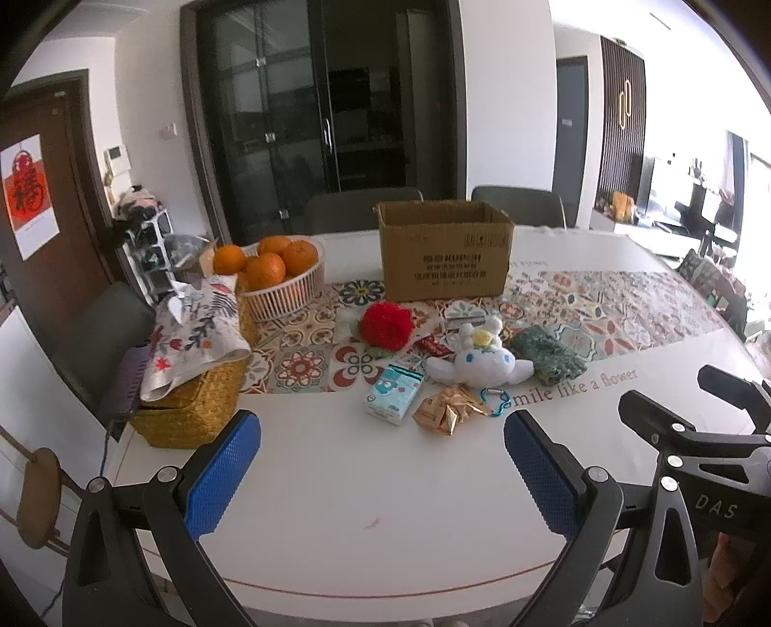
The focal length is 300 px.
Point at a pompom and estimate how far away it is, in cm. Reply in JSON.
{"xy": [386, 325], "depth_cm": 42.0}
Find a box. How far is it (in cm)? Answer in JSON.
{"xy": [440, 249], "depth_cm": 47.9}
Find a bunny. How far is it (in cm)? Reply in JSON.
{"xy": [483, 364], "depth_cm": 36.0}
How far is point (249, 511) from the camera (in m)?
0.265
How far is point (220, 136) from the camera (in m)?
1.309
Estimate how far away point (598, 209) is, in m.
2.181
